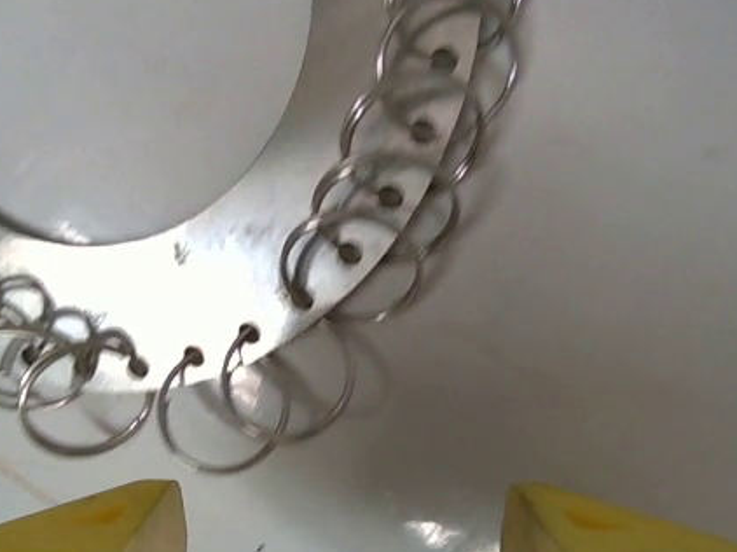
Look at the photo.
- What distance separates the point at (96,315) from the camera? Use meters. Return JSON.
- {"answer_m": 0.125}
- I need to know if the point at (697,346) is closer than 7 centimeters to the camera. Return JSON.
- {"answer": false}
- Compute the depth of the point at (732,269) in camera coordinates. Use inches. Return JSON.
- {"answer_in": 4.2}
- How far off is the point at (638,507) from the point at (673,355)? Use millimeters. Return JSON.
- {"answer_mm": 26}
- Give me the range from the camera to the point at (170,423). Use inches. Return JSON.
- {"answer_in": 5.0}
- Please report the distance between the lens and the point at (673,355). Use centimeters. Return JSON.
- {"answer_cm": 10.9}
